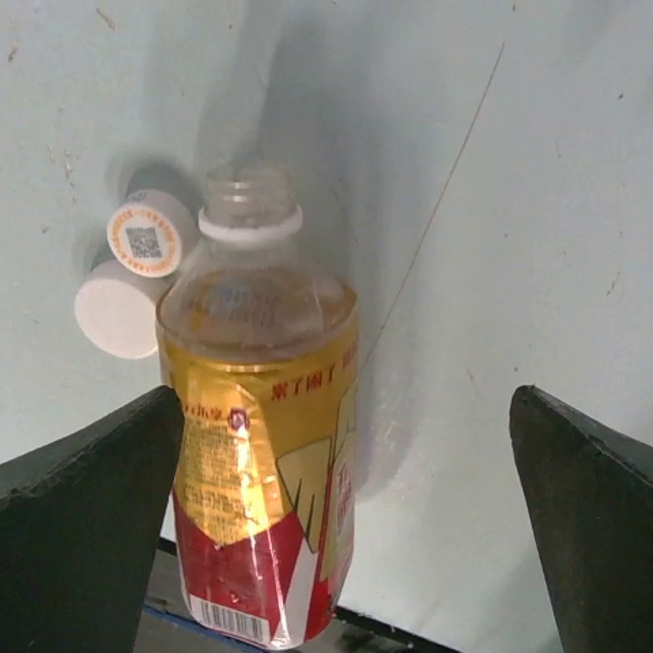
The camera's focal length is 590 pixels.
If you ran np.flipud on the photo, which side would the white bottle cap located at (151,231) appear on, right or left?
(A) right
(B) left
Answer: (B) left
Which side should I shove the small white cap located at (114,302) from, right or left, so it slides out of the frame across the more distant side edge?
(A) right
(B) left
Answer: (B) left
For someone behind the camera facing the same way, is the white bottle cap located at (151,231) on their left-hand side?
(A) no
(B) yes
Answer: (B) yes
